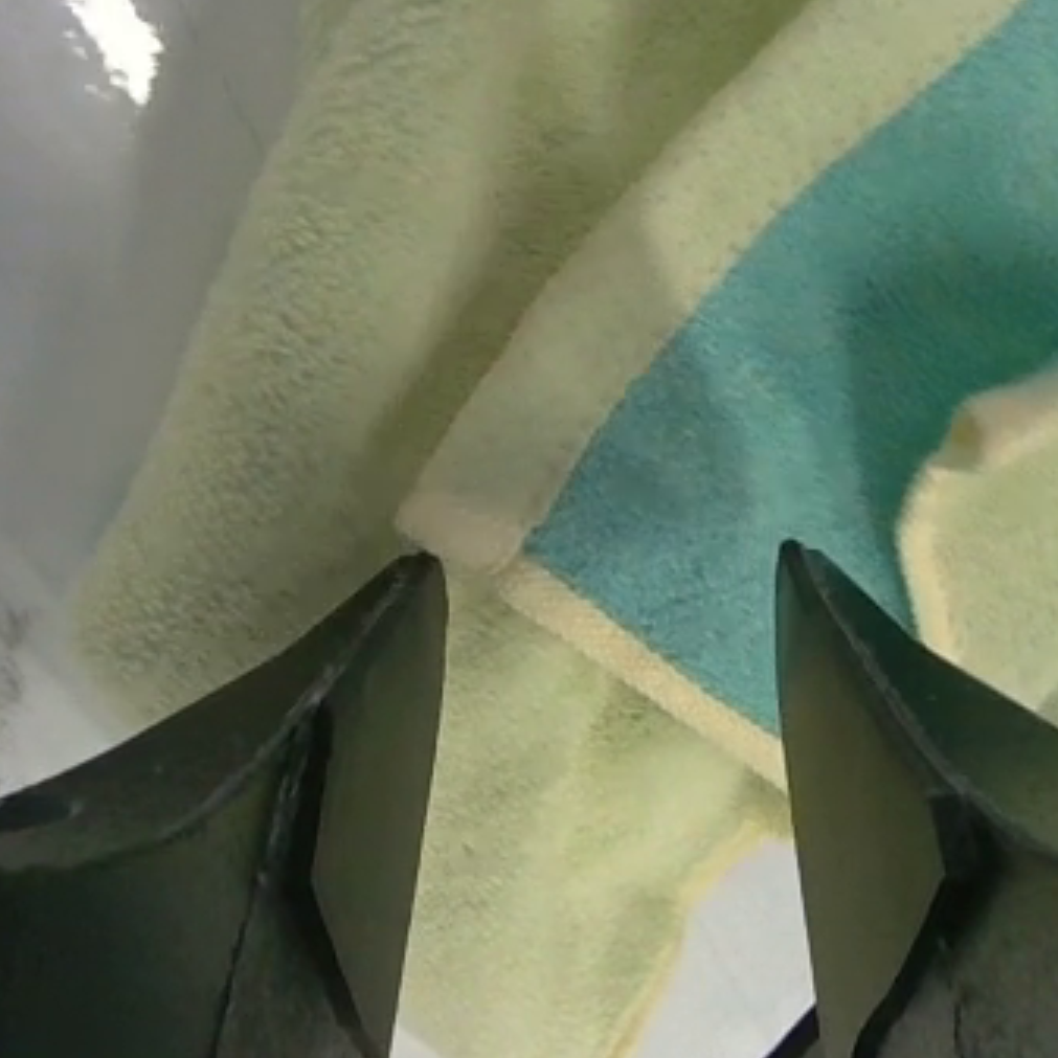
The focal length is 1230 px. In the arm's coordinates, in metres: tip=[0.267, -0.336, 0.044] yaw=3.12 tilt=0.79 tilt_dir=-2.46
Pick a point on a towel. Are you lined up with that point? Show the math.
Towel: at (685, 233)
Where the gripper would land if it went straight down: (577, 564)
Gap right in the picture ≈ 0.013 m
Gap up in the picture ≈ 0.040 m
Picture right, in the arm's axes = (cos(yaw), sin(yaw)) = (cos(3.12), sin(3.12)) = (-1.000, 0.022)
Picture up, in the arm's axes = (-sin(yaw), cos(yaw)) = (-0.022, -1.000)
Move = gap right * picture right + gap up * picture up = 0.013 * (-1.000, 0.022) + 0.040 * (-0.022, -1.000) = (-0.014, -0.040) m
New position = tip + move = (0.267, -0.336) + (-0.014, -0.040) = (0.253, -0.376) m
Length of the move = sqrt((-0.014)^2 + (-0.040)^2) = 0.042 m
Lined up (within 0.02 m)? 0.042 >= 0.02, so no
